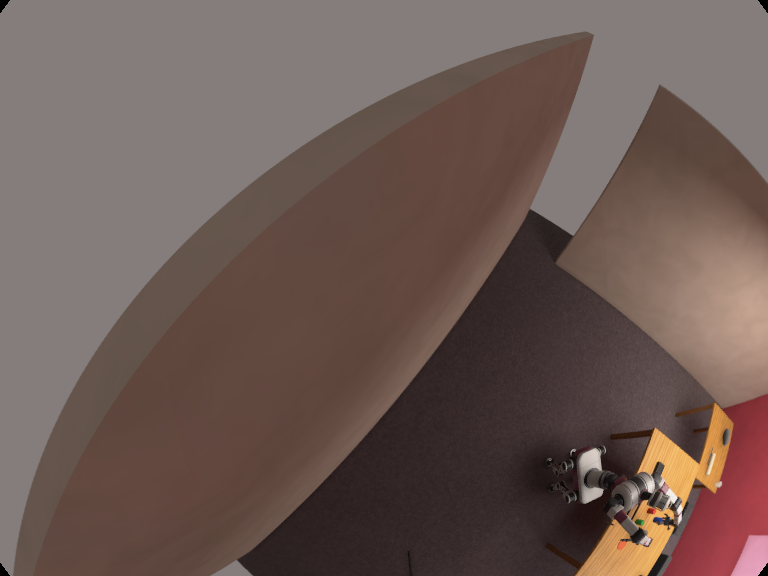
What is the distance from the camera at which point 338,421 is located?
107.1cm

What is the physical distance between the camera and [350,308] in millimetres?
535

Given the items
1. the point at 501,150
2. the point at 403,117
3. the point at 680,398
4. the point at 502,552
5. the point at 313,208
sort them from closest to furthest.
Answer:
the point at 313,208, the point at 403,117, the point at 501,150, the point at 502,552, the point at 680,398

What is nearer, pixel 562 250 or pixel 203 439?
pixel 203 439

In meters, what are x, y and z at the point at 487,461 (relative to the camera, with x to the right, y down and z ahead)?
(1.018, 1.706, 2.311)

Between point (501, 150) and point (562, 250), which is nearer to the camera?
point (501, 150)

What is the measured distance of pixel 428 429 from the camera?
2.521 m

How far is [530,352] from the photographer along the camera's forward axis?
2797mm

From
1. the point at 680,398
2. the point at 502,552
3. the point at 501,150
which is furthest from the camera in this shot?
the point at 680,398

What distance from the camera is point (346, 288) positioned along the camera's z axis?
0.475 m

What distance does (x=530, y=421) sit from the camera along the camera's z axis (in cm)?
245.0

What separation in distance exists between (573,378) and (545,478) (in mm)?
1151

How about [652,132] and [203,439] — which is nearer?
[203,439]

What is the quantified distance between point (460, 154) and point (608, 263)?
10.682 ft

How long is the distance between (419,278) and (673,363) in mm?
4481

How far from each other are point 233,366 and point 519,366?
301.3cm

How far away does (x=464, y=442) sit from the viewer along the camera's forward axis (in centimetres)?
242.8

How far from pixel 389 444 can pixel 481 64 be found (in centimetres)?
284.6

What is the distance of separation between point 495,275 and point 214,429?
3353mm

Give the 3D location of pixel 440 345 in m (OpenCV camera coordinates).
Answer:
(0.596, 0.606, 2.920)

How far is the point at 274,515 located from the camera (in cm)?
139.7

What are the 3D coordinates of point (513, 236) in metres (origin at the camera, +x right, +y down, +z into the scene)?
(1.687, -0.671, 3.406)

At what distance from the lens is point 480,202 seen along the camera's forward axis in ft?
2.965
